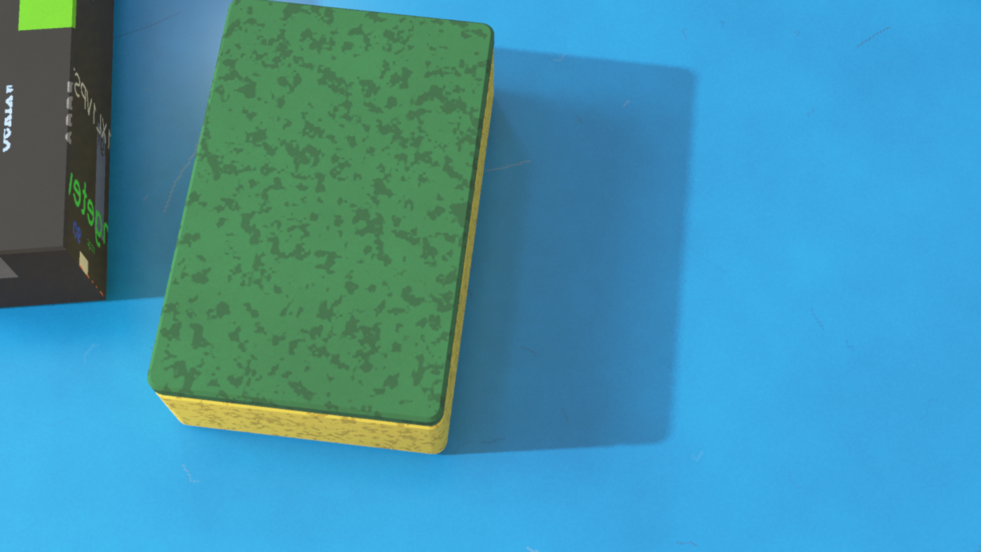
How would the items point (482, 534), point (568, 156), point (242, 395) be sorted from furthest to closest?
point (568, 156) > point (482, 534) > point (242, 395)

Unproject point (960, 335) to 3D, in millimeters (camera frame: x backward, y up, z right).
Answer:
(-371, -17, 132)

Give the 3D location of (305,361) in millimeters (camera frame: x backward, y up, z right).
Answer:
(-329, -21, -46)

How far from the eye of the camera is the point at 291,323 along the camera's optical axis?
13.11 inches

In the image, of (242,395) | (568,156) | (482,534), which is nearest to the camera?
(242,395)

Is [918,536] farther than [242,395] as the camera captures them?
Yes

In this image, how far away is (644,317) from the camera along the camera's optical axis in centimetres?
37.3

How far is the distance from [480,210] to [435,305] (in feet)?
0.188

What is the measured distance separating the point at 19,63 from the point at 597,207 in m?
0.165

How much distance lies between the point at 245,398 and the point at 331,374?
0.071ft

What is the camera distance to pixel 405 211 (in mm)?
344

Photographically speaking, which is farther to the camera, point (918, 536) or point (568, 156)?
point (568, 156)

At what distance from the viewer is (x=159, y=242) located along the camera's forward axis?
0.380 meters

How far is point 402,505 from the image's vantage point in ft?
1.160

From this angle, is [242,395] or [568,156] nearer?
[242,395]

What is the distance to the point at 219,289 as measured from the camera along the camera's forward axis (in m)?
0.336

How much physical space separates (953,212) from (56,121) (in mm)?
253

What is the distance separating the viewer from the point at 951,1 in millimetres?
411

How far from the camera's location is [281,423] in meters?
0.344

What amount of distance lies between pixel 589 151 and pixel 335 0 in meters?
0.093

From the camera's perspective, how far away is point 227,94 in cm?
35.6

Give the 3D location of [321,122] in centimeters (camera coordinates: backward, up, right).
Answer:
(-35.3, 4.1, -4.5)
